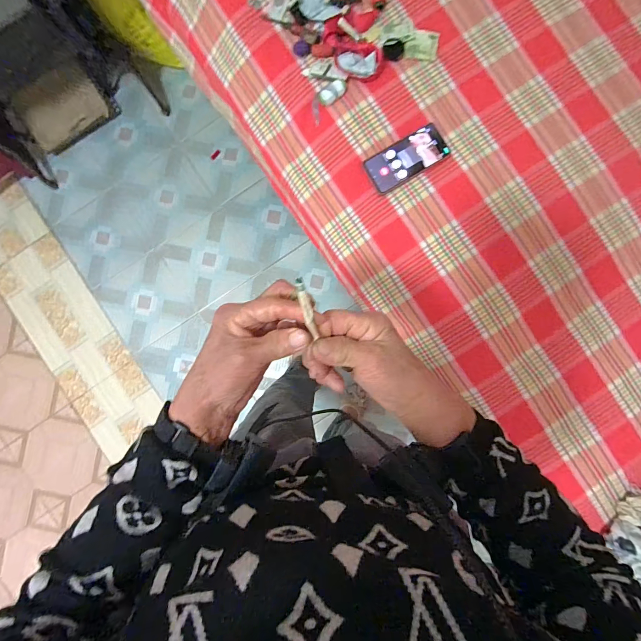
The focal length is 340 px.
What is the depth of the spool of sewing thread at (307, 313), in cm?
28.3
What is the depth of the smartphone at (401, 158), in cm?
65.5
